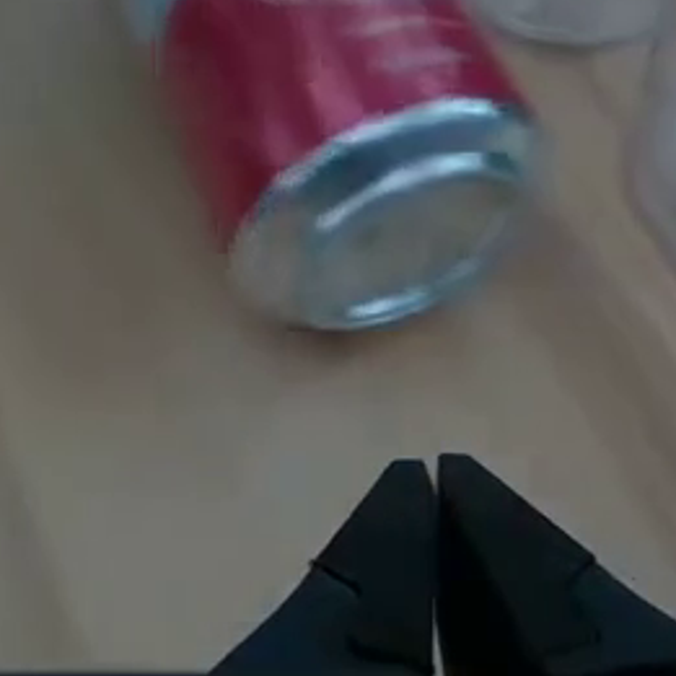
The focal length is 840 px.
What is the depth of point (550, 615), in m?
0.064
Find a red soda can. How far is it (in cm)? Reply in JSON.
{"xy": [353, 110], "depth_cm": 15.5}
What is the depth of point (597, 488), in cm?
17.7
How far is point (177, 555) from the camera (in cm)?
17.5
